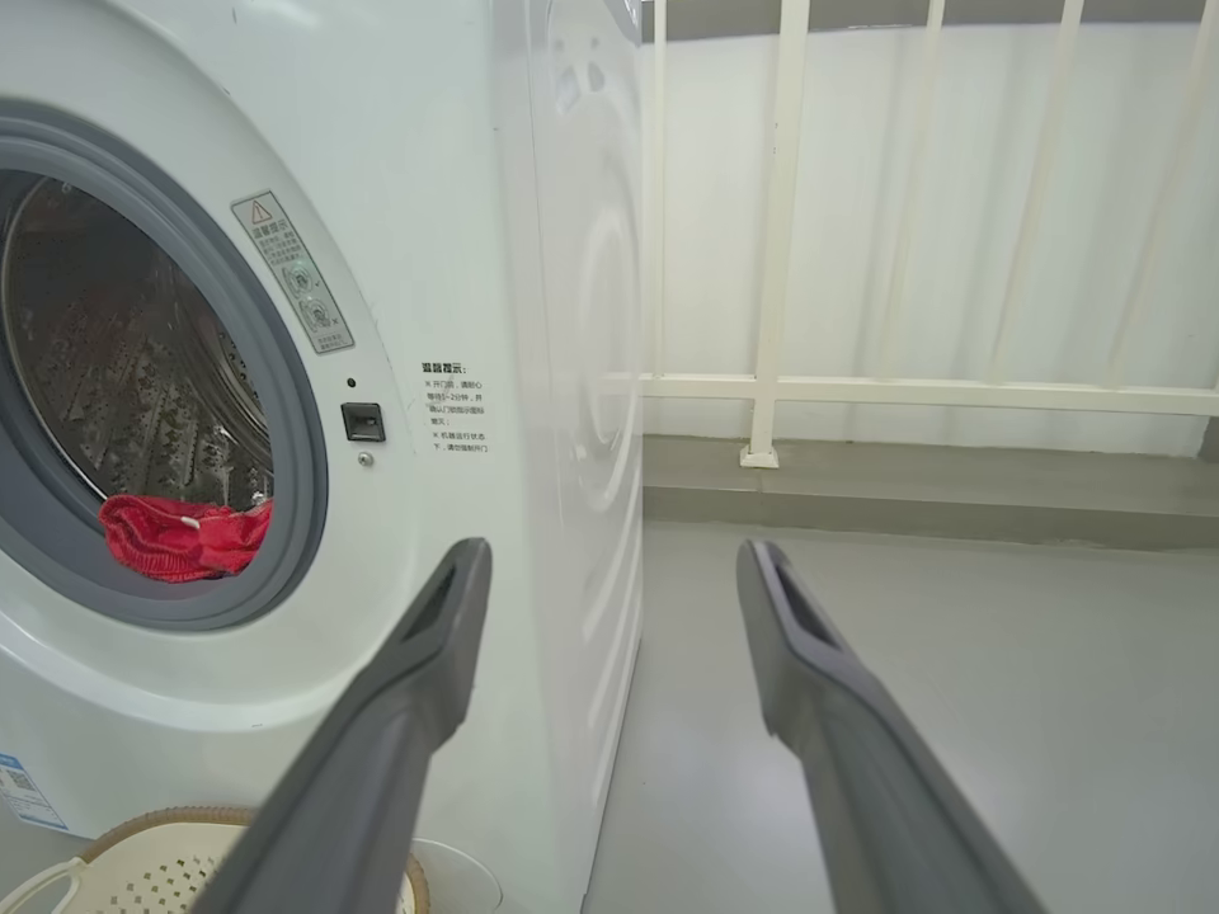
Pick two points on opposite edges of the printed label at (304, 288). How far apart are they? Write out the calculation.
Actual size ≈ 8.1 cm
Endpoints: (251, 197), (339, 348)
Apparent size = √((339 − 251)² + (348 − 197)²) = 175 px
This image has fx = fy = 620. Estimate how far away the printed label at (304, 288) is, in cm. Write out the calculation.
Depth = focal length × actual size / apparent size = 620 × 8.1 / 175 = 28.7 cm
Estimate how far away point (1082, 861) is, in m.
0.53
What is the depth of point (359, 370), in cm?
32.1
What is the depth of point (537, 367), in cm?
30.9
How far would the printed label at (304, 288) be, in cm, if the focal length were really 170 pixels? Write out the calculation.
Depth = focal length × actual size / apparent size = 170 × 8.1 / 175 = 7.9 cm
